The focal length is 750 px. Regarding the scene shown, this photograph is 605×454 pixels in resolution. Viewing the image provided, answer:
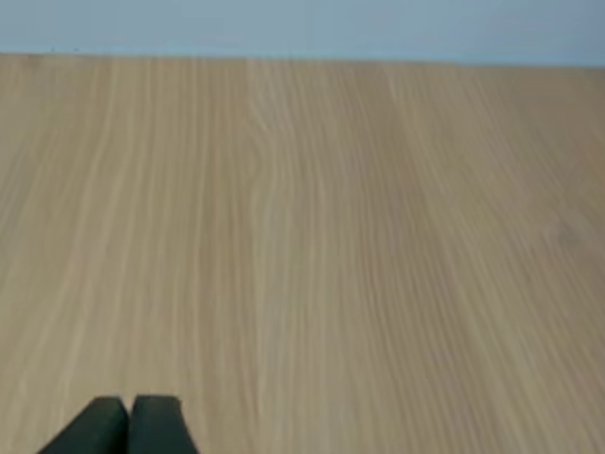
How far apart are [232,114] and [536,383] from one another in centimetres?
21.8

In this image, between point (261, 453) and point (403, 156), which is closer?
point (261, 453)

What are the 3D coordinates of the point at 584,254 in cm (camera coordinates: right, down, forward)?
(12.5, 1.2, 34.9)

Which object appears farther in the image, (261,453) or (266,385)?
(266,385)

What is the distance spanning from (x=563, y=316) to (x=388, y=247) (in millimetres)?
77

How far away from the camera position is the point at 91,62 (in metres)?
0.45

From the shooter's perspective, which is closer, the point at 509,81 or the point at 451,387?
the point at 451,387

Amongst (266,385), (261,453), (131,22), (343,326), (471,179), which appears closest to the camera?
(261,453)

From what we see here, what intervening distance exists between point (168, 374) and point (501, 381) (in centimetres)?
12.3

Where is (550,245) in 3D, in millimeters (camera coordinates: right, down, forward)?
(111, 8, 353)

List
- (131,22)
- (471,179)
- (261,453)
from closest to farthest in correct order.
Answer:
(261,453) < (471,179) < (131,22)

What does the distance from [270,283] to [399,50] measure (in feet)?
0.74

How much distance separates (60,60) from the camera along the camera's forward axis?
1.470ft

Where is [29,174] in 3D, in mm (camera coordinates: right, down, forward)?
(-134, -26, 355)

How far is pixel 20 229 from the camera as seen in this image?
322mm

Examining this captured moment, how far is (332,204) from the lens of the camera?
36.1cm

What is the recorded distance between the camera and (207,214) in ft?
1.13

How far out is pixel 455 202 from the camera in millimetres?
372

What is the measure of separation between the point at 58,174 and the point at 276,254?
0.12 meters

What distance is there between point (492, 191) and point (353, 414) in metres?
0.16

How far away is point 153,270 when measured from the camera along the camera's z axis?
1.022ft

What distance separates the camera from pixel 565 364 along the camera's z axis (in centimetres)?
29.6

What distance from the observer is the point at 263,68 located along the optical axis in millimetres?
463
